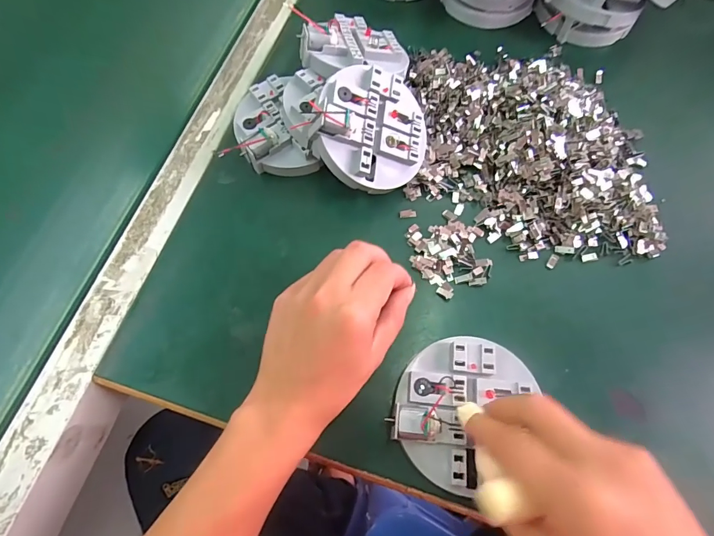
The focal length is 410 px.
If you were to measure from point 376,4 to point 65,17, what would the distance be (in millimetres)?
581

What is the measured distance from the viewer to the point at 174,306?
1.093ft

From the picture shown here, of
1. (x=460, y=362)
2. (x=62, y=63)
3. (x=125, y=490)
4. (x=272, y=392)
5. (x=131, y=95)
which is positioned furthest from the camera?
(x=131, y=95)

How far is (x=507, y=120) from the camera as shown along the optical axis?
37.1cm

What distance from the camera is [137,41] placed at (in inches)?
31.63

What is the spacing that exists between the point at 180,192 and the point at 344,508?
0.569 meters

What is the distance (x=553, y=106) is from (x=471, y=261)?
0.161 m

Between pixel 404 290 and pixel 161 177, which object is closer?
pixel 404 290

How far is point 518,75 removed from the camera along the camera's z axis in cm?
40.2

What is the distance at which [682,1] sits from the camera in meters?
0.469

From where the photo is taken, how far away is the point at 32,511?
28.9 cm

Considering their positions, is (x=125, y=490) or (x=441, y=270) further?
(x=125, y=490)

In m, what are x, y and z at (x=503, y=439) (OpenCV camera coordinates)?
(0.080, 0.094, 0.222)

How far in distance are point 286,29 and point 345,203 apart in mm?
225

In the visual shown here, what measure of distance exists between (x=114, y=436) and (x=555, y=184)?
21.62 inches

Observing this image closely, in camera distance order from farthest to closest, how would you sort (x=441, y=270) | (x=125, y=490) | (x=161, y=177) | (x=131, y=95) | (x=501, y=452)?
(x=131, y=95) > (x=125, y=490) > (x=161, y=177) > (x=441, y=270) > (x=501, y=452)

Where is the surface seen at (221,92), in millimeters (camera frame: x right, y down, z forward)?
(-137, -177, 412)

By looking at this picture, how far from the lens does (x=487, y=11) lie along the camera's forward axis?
1.437ft

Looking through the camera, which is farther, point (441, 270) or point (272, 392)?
point (441, 270)

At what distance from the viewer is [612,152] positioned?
365 millimetres

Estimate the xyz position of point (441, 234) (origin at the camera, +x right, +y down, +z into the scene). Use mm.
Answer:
(72, -28, 347)

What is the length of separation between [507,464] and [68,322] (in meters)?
0.335

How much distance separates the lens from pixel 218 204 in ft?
1.185
